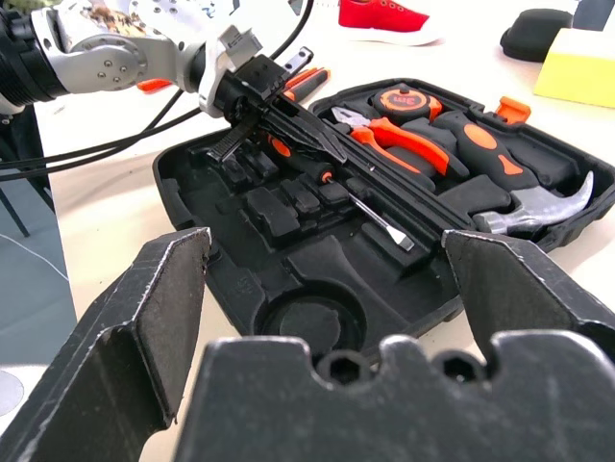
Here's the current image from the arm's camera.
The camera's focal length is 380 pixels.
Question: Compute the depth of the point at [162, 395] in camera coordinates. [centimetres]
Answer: About 6.5 centimetres.

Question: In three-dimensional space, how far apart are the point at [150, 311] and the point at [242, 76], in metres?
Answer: roughly 0.250 metres

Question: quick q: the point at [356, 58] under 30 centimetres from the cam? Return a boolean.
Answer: false

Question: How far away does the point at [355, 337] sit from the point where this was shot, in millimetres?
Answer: Around 195 millimetres.

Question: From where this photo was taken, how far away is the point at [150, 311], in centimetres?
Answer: Estimated at 6.3 centimetres.

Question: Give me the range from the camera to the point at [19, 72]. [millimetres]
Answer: It's about 258 millimetres away.

